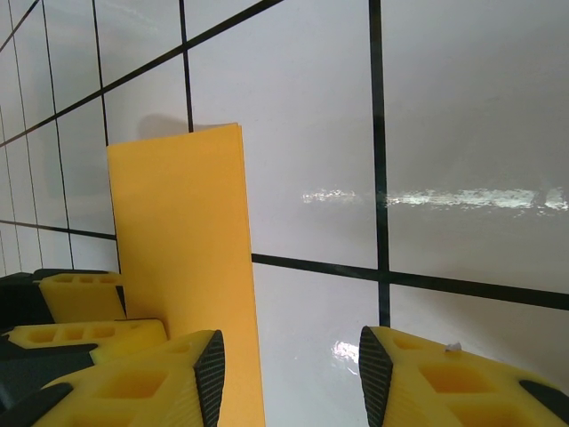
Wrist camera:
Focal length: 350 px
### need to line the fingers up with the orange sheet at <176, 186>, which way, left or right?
From what I can see, left.

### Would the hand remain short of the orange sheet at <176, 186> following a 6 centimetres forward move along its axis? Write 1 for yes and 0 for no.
1

